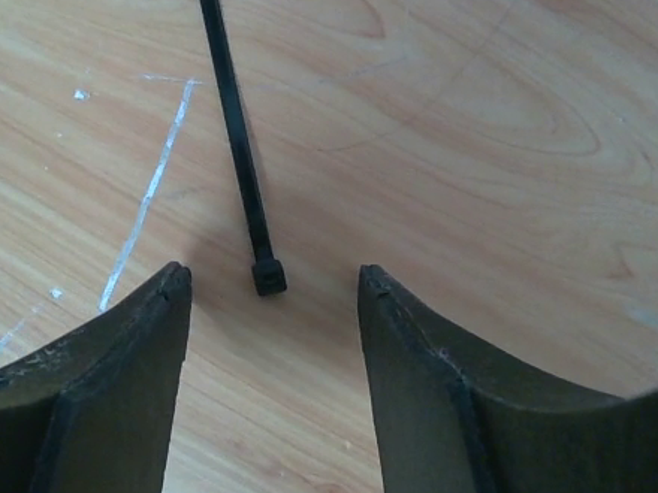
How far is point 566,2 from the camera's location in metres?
0.149

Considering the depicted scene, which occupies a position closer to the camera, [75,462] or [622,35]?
[75,462]

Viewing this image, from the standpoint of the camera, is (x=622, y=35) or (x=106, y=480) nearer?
(x=106, y=480)

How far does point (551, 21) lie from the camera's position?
150 millimetres

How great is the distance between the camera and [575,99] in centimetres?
15.3

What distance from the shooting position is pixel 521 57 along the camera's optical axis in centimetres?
15.1

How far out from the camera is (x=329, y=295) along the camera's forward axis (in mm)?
156

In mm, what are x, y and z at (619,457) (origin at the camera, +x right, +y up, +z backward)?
(21, -15, -46)

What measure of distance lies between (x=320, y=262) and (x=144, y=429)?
0.069m

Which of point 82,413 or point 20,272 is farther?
point 20,272

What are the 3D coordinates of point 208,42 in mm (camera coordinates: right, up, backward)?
(-31, 53, -146)

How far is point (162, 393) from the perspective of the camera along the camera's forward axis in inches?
4.40

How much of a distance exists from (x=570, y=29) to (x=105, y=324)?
0.133 m

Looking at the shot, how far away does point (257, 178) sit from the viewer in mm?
151

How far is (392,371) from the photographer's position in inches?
4.34

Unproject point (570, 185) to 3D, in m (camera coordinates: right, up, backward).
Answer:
(0.062, 0.016, -0.156)

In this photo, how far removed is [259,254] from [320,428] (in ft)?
0.163

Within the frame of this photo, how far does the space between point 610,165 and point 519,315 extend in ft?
0.150

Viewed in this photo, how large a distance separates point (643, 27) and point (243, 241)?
0.117 meters

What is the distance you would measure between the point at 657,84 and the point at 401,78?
66 mm

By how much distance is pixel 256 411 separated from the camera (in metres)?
0.159
